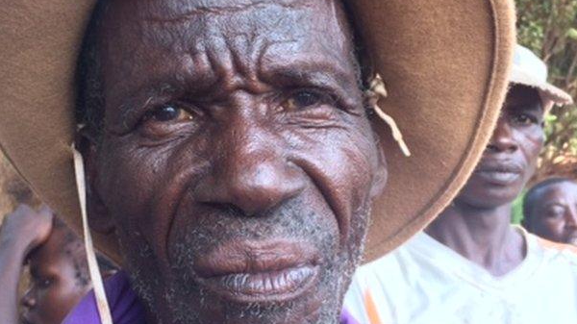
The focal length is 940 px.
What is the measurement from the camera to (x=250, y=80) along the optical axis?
57.7 inches

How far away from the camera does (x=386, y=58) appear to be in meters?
1.80

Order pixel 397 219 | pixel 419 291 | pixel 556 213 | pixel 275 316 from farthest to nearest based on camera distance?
pixel 556 213 > pixel 419 291 > pixel 397 219 > pixel 275 316

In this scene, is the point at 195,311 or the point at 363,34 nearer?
the point at 195,311

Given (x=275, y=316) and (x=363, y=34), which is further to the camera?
(x=363, y=34)

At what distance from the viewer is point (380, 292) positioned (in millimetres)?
2636

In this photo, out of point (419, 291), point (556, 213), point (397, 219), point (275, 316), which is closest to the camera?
point (275, 316)

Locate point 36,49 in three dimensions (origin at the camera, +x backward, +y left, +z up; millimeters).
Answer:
(-1604, 436, 194)

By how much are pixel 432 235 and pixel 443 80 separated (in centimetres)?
131

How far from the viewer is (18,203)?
385cm

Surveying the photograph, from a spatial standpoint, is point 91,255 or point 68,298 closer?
point 91,255

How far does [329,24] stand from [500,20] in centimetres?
33

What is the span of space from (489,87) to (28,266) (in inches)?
96.7

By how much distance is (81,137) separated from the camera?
171cm

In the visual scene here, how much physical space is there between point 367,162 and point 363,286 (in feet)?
3.48

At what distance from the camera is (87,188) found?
1683 millimetres

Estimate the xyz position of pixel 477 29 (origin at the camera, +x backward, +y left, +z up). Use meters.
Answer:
(-1.72, -0.34, 0.24)

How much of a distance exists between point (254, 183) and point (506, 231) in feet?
5.96

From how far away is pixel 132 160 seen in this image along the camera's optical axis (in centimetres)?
150

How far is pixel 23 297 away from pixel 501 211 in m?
1.69

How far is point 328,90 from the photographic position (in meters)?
1.55

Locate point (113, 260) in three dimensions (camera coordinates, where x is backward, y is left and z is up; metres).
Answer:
(-1.88, 0.35, -0.20)

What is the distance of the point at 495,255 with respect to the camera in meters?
2.93
